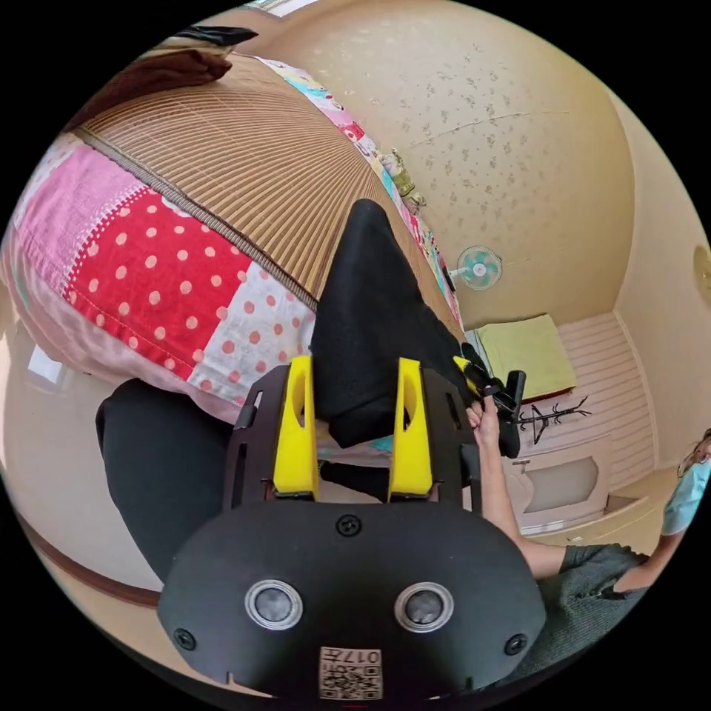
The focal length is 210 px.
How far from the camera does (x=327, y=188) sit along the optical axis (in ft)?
0.869

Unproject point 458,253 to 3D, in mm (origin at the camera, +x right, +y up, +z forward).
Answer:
(813, 889, 1452)

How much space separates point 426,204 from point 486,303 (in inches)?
46.74

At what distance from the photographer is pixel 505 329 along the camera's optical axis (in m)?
1.947

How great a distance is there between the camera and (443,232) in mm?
1330

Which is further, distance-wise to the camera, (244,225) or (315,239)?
(315,239)

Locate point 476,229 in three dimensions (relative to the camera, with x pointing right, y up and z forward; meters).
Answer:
(0.899, 1.016, 1.254)

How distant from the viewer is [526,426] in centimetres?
170.1

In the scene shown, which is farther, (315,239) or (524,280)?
(524,280)

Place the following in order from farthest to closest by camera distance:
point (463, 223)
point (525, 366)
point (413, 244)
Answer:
point (525, 366), point (463, 223), point (413, 244)

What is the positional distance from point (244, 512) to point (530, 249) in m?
2.168

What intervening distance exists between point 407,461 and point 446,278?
5.208 ft

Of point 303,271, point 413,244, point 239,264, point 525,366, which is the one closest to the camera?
point 239,264

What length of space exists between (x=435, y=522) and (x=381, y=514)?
0.015 meters

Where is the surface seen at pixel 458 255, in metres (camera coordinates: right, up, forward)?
(0.817, 0.876, 1.466)

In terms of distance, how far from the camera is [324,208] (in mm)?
239

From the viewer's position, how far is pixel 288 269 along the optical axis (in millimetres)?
165

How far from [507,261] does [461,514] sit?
2073 millimetres

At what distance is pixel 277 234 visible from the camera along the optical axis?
0.161 meters

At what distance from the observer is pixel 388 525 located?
4.6cm

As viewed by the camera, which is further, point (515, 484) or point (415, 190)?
point (515, 484)

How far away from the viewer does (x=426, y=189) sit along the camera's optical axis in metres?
1.071

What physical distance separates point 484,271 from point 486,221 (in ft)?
1.334
